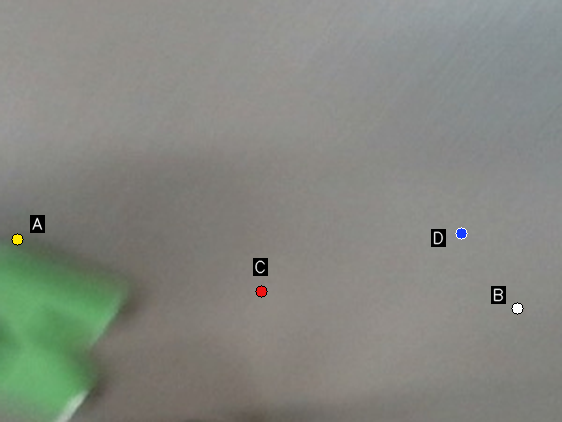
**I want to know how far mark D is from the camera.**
15.6 cm

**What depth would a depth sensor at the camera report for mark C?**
15.6 cm

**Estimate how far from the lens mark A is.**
15.2 cm

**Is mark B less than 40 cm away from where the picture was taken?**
yes

